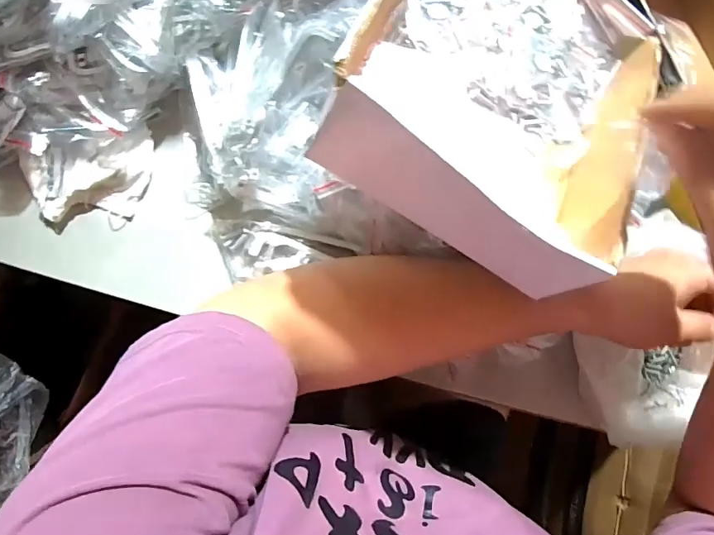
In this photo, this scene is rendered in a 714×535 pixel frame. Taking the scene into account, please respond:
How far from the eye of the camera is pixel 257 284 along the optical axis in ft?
0.971

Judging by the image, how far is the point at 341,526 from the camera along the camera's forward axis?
248 mm

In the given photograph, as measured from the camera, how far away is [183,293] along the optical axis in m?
0.357

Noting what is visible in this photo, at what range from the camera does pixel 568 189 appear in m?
0.299

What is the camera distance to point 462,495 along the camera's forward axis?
0.317 m

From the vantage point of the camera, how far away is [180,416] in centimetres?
19.7

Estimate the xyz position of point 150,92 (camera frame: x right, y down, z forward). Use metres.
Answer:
(-0.150, -0.130, 0.333)

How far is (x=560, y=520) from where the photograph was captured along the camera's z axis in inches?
26.03

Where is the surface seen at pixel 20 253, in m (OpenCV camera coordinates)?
(-0.260, -0.022, 0.332)

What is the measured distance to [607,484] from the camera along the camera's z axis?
576mm

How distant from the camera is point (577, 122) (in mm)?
318
